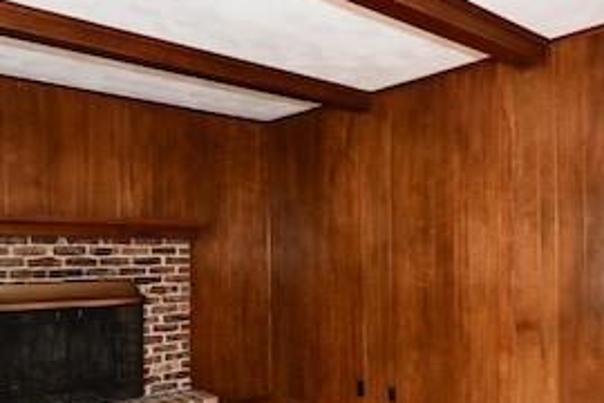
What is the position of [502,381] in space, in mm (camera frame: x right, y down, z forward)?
(1198, 1074, 3436)

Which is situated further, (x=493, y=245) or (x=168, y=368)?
(x=168, y=368)

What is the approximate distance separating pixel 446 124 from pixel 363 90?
76cm

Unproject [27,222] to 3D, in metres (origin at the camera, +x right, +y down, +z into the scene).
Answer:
(-1.73, 0.16, 4.12)

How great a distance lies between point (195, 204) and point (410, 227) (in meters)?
1.85

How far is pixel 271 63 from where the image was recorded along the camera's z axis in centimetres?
388

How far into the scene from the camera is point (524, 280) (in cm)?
336

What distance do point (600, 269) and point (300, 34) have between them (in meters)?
2.00

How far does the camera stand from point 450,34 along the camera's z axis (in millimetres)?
2928

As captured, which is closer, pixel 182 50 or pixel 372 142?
pixel 182 50

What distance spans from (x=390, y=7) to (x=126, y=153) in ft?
8.79

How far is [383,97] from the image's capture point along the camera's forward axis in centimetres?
438

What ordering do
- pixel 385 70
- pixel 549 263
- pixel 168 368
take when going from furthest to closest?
pixel 168 368
pixel 385 70
pixel 549 263

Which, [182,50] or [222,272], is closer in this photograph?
[182,50]

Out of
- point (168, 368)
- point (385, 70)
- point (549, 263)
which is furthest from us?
point (168, 368)

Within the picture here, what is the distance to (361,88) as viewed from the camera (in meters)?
4.38

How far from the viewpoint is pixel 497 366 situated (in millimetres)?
3473

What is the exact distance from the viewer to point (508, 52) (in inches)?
125

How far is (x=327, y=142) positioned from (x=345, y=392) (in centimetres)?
195

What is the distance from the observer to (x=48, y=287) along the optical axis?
13.9 feet

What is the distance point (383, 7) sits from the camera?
8.72ft

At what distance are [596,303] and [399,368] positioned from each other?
4.99ft

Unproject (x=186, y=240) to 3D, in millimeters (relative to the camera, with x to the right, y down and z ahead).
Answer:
(-893, 338, 4984)
